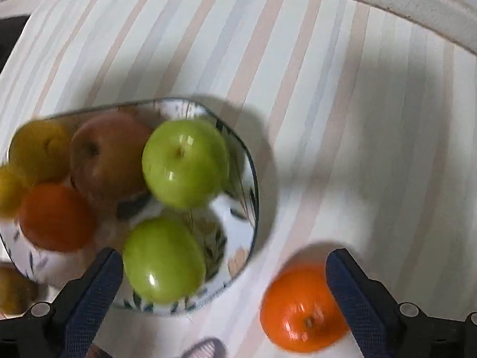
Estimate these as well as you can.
An arm moving in from the image's left side grabs the first object it reaches horizontally. Which is it, the green apple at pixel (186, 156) or the orange at pixel (301, 317)?
Answer: the green apple
Turn the image a quarter turn anticlockwise: which of the green apple or the orange at pixel (301, 317) is then nearer the right-hand edge?
Answer: the orange
From the camera's view, which side of the orange at pixel (301, 317) should I push, left or right, to slide it toward the green apple?
Answer: right
